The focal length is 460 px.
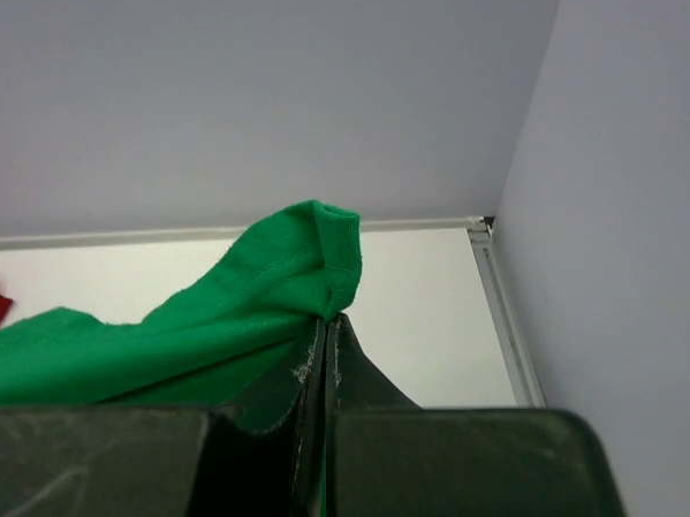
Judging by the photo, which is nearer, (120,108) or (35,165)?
(120,108)

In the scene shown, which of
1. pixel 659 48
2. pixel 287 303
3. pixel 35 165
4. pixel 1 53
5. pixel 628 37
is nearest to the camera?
pixel 287 303

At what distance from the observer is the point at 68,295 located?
831mm

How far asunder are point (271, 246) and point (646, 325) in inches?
18.69

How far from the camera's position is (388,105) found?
737mm

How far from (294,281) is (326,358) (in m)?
0.050

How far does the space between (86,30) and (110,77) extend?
7.0 centimetres

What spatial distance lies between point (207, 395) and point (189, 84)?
25.79 inches

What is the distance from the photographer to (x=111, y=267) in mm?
872

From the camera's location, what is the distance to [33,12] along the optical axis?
615mm

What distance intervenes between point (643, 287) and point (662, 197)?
0.319ft

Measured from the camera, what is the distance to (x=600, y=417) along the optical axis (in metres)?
0.567

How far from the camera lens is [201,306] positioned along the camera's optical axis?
167 mm

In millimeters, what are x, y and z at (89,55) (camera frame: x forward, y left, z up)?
(661, 373, 295)

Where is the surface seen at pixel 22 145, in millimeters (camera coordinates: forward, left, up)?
(773, 550, 192)

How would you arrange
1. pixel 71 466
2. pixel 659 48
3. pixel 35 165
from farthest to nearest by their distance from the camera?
pixel 35 165 → pixel 659 48 → pixel 71 466

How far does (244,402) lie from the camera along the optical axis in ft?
0.258

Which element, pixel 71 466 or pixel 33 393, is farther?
pixel 33 393

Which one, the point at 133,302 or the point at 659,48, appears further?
the point at 133,302

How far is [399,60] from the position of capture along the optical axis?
0.680 m

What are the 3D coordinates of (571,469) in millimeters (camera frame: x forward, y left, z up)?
(31, -16, -15)

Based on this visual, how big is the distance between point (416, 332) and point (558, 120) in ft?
1.271

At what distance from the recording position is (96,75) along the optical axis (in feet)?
2.240
